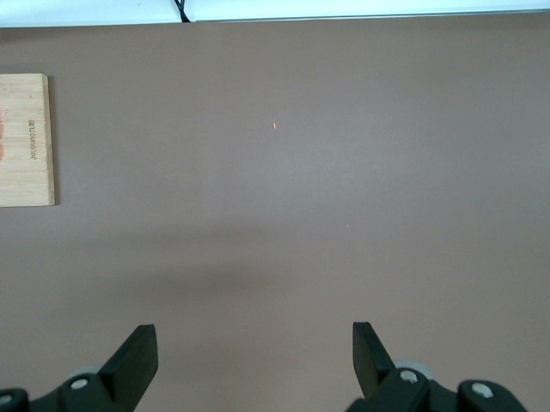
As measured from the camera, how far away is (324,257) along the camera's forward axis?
628 millimetres

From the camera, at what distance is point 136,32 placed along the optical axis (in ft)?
1.980

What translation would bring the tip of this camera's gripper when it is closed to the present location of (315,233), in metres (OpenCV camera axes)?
(0.083, -0.012, 0.462)

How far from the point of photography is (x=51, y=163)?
1.997ft

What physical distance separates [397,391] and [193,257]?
0.563m

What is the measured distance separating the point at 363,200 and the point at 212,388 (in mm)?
462

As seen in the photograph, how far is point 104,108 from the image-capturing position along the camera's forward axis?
610 mm

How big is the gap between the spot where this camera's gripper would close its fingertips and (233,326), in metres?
0.503

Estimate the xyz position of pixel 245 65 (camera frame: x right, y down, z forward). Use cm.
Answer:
(-5.8, -26.1, 60.9)

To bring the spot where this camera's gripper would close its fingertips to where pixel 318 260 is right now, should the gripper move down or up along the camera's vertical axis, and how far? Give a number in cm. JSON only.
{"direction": "down", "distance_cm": 4.1}

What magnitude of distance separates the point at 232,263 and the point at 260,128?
0.844 ft

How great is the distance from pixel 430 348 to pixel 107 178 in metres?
0.693

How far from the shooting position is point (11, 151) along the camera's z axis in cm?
59.3

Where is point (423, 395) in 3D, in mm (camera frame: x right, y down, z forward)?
(42, 55, 96)

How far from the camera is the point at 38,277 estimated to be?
2.047 ft

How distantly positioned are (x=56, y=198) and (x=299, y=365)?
55.8 cm

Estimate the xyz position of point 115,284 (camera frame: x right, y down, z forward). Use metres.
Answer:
(-0.306, 0.146, 0.626)

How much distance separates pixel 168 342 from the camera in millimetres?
632

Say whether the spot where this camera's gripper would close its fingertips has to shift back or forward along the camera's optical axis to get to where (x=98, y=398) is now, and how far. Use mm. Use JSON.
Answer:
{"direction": "back", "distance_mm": 68}

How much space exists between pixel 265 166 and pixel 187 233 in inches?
7.53

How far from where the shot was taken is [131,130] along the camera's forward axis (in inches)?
24.11

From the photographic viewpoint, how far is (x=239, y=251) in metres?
0.626
